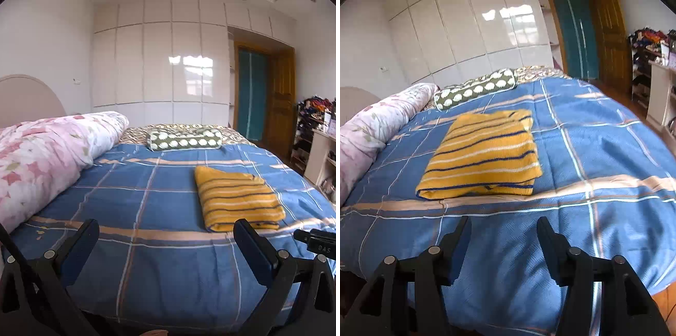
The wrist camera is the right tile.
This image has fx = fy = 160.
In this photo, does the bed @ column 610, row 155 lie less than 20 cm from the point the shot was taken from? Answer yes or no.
no

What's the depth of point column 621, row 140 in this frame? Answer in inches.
Close to 10.1 in.

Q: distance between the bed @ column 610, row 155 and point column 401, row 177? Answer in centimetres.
~48.3 cm

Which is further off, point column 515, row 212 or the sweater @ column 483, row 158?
Farther: the sweater @ column 483, row 158

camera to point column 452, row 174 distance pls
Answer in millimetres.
Estimated at 235 mm.

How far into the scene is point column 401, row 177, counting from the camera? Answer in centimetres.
Estimated at 35.5 cm.

